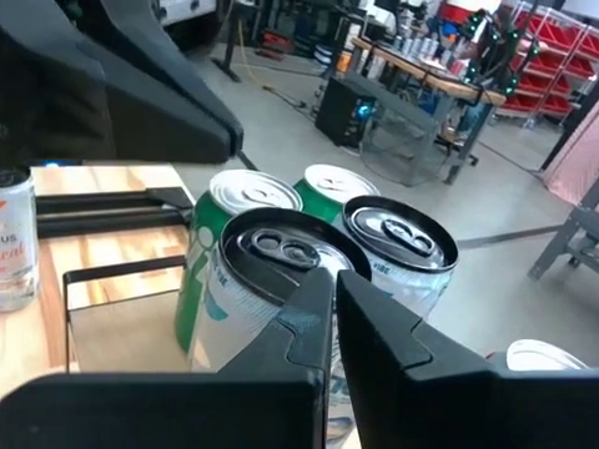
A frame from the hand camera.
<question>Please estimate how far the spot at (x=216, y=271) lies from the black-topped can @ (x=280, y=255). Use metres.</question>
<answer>0.02 m</answer>
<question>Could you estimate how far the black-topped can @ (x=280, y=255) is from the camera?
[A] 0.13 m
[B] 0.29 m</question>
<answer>[A]</answer>
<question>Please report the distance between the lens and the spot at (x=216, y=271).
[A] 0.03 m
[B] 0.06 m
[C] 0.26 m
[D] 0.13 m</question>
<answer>[D]</answer>
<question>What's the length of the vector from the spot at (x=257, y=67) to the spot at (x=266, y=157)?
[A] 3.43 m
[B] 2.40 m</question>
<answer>[B]</answer>
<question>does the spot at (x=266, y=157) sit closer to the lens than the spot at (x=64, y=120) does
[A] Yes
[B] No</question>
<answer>[B]</answer>
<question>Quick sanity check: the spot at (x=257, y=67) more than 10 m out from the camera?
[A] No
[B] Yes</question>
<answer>[A]</answer>
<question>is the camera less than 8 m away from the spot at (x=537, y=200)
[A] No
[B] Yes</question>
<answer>[B]</answer>
